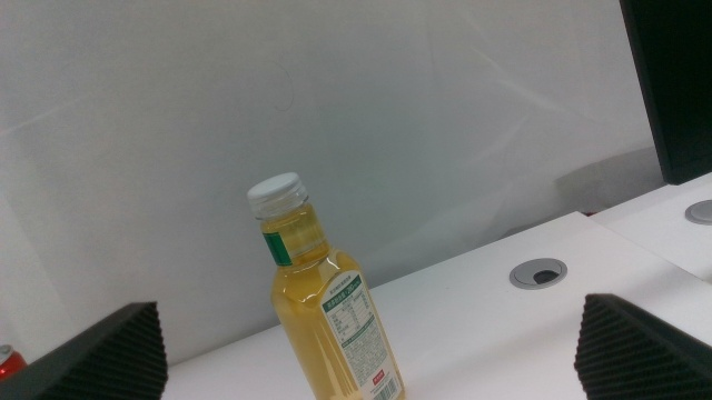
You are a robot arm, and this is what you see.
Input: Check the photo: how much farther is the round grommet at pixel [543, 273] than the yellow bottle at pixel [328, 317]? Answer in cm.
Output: by 15.6 centimeters
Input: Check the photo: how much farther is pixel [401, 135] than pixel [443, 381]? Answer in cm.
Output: by 17.8 centimeters
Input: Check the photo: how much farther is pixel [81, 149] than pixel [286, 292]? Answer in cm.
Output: by 16.9 centimeters
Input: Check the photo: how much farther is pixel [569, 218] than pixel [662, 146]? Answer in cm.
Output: by 19.4 centimeters
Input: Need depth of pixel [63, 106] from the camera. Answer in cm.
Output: It's roughly 50.7 centimeters from the lens.
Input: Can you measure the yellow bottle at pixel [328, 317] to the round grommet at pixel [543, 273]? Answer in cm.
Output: roughly 26.0 centimeters
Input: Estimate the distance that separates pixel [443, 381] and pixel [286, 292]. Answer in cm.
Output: Close to 15.6 centimeters.
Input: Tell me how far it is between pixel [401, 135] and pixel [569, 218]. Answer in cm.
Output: About 22.3 centimeters.
